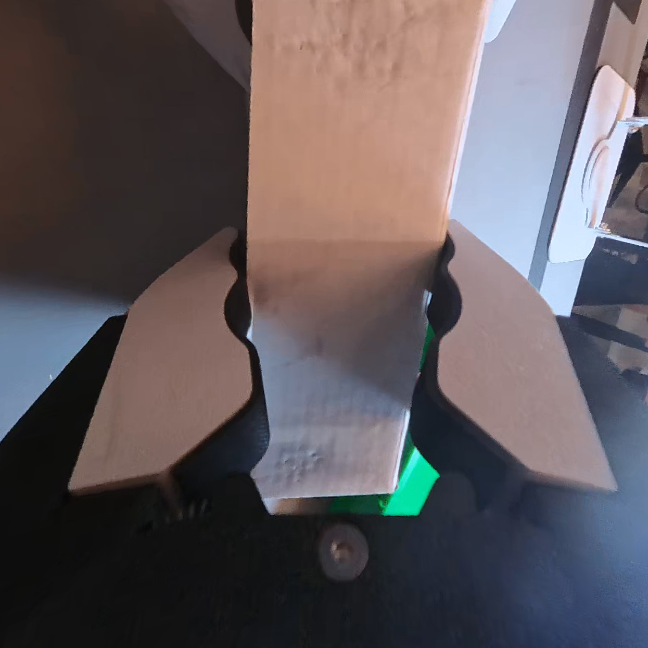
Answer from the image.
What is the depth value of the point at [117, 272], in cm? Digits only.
17.7
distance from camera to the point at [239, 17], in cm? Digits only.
9.8
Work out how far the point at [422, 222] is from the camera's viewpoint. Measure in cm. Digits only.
10.3
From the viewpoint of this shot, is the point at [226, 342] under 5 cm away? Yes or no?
no
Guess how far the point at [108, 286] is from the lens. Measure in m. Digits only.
0.177
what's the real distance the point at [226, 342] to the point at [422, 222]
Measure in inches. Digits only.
2.2
